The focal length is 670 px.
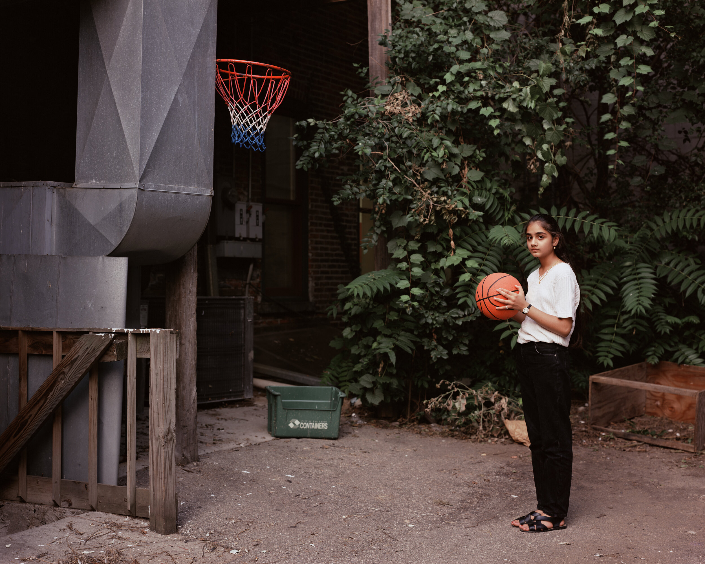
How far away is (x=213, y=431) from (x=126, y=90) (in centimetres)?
331

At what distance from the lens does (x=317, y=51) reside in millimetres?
10383

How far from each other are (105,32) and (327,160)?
4219mm

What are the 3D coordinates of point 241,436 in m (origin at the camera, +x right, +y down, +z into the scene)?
(-1.04, 1.44, 6.24)

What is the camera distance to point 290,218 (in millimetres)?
10102

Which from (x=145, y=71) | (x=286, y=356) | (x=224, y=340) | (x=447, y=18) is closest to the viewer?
(x=145, y=71)

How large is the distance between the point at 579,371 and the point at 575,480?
2428 mm

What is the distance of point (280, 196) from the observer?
9.92 m

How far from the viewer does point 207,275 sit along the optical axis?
329 inches

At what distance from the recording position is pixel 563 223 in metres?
6.46

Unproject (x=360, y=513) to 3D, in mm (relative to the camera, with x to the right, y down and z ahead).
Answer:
(55, 1516, 4371)

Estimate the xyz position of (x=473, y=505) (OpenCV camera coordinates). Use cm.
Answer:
(83, 153, 458)

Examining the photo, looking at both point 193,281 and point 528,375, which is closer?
point 528,375

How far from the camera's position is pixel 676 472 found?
17.5 ft

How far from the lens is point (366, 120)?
20.7 ft

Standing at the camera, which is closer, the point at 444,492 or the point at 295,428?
the point at 444,492

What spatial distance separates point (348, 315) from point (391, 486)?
221 cm

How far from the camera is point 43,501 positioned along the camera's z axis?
4.21 m

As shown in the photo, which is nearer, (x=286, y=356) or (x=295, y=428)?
(x=295, y=428)

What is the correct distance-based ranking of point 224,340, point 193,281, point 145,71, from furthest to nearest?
point 224,340
point 193,281
point 145,71

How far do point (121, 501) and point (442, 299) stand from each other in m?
3.56

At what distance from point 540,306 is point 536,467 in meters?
1.00

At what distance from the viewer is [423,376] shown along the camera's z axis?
22.2 feet
